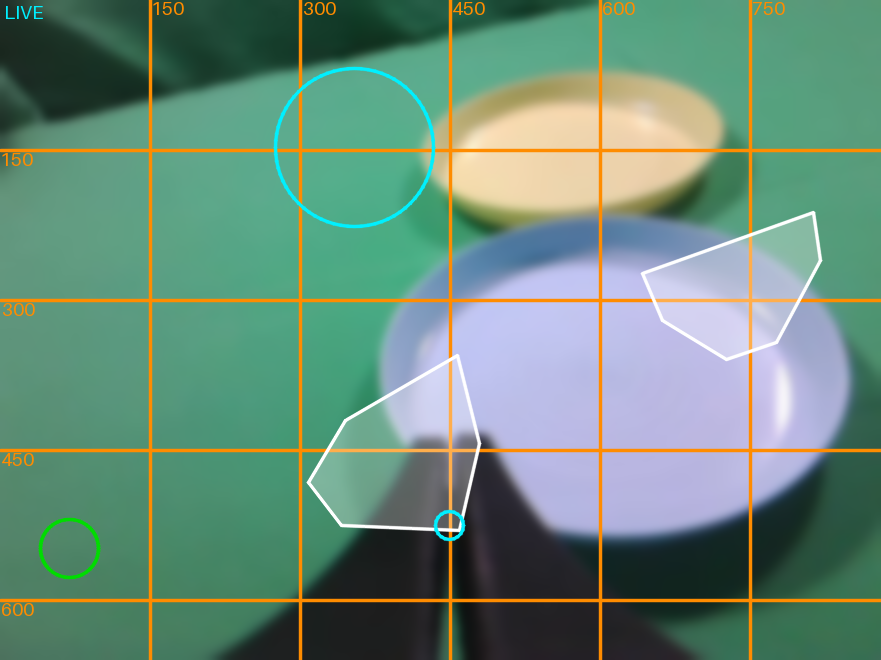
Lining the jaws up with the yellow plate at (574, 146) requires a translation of 9 cm right and 1 cm up.
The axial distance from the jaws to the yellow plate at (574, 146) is 40 cm.
